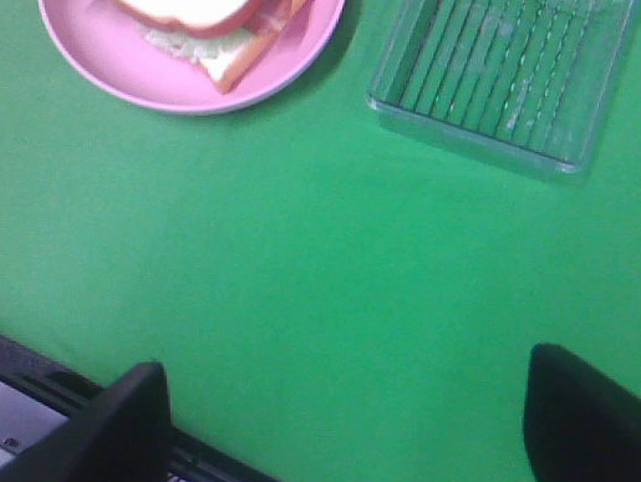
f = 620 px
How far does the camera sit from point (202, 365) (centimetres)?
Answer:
Around 38 centimetres
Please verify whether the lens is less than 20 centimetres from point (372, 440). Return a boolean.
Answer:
False
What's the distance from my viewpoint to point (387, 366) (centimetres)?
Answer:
Around 38 centimetres
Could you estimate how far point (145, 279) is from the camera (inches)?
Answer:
Around 16 inches
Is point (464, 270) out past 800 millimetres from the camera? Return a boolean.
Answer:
False
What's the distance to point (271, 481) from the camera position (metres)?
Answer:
Around 0.38 metres
